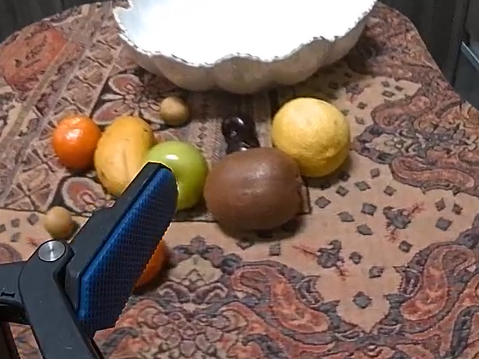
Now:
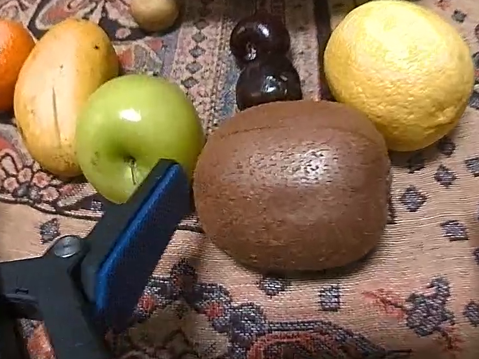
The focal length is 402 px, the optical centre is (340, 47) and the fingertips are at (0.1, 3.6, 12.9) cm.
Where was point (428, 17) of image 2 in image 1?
[322, 104]
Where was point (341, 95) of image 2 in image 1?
[278, 148]
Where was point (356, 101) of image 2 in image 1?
[284, 149]
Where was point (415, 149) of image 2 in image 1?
[321, 175]
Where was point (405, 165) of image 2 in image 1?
[319, 186]
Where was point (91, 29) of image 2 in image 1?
[139, 121]
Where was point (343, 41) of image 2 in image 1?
[277, 120]
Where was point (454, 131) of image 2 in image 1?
[347, 167]
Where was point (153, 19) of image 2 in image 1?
[174, 118]
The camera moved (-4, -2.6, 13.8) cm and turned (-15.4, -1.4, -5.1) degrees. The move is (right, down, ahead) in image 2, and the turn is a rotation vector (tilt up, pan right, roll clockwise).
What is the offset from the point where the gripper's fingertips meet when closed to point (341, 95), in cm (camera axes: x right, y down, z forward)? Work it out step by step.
Match in image 1: (278, 148)
Lens distortion: small
Without the rotation = (278, 148) rotated by (15.4, 1.4, 5.1) degrees = (286, 33)
Shift in y = 33 − 95 = -62 px
Pixels from centre = 33 − 47 = -14 px
Depth = (focal length × move down − pixels from centre × move ahead) ÷ shift = (402 × (-2.6) − (-14) × 13.8) ÷ (-62) = (-1045.2 − (-193.2)) ÷ (-62) = -852 ÷ (-62) = 13.7 cm
Right of the camera = (x − centre x) × depth ÷ focal length = (341 − 340) × 13.7 ÷ 402 = 0.0 cm
Down from the camera = (y − centre y) × depth ÷ focal length = (95 − 47) × 13.7 ÷ 402 = 1.6 cm
Offset = (right, down, depth) − fingertips = (0.0, 1.6, 13.7) − (0.1, 3.6, 12.9) = (-0.1, -2.0, 0.8) cm
Between the fingers? maybe
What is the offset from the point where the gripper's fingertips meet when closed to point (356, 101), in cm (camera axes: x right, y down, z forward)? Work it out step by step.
Match in image 1: (284, 149)
Lens distortion: small
Without the rotation = (284, 149) rotated by (15.4, 1.4, 5.1) degrees = (292, 34)
Shift in y = 34 − 101 = -67 px
Pixels from centre = 34 − 47 = -13 px
Depth = (focal length × move down − pixels from centre × move ahead) ÷ shift = (402 × (-2.6) − (-13) × 13.8) ÷ (-67) = (-1045.2 − (-179.4)) ÷ (-67) = -865.8 ÷ (-67) = 12.9 cm
Right of the camera = (x − centre x) × depth ÷ focal length = (356 − 340) × 12.9 ÷ 402 = 0.5 cm
Down from the camera = (y − centre y) × depth ÷ focal length = (101 − 47) × 12.9 ÷ 402 = 1.7 cm
Offset = (right, down, depth) − fingertips = (0.5, 1.7, 12.9) − (0.1, 3.6, 12.9) = (0.4, -1.9, 0.0) cm
Between the fingers? no
